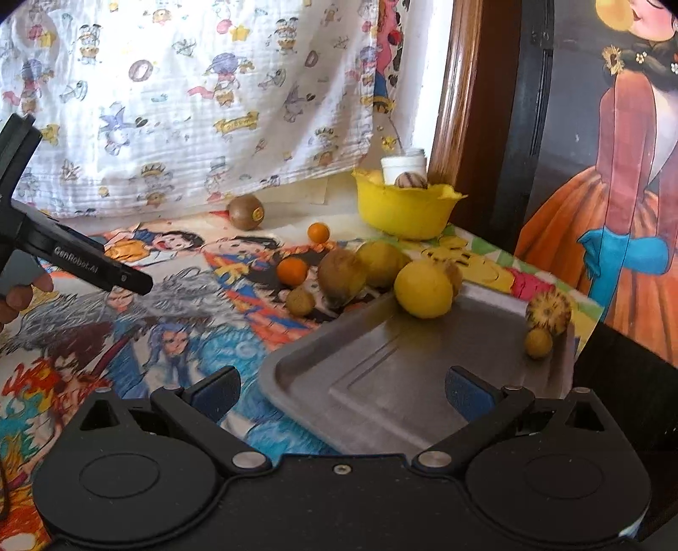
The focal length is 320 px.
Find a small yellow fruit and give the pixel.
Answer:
(538,342)

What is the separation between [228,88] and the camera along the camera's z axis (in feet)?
1.198

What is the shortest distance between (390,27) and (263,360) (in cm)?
68.6

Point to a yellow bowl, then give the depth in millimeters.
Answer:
[403, 208], 498 millimeters

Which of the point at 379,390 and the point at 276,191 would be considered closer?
the point at 379,390

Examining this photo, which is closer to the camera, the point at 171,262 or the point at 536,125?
the point at 171,262

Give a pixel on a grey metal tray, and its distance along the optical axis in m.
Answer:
[382, 382], 0.227 m

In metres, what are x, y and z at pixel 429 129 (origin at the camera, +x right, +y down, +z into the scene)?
(0.198, -0.368, 0.630)

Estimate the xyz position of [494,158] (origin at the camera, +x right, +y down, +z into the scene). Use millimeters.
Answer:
(387, -341, 688)

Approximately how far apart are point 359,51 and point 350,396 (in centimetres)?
58.7

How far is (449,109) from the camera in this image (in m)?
0.570

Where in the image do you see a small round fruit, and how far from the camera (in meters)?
(300, 301), 0.287 meters

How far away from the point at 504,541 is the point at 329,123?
23.03 inches

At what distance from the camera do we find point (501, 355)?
265mm

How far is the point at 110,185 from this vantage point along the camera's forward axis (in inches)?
12.94

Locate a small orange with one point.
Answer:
(318,232)

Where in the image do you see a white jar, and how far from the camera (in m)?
(403, 168), 0.501 m

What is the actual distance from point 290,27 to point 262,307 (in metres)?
0.427

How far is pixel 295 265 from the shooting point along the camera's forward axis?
1.116 ft

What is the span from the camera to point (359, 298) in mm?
345

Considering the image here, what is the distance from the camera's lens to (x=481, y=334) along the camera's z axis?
0.298 m

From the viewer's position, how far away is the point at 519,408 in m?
0.071

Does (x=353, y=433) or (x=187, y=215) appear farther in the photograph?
(x=187, y=215)
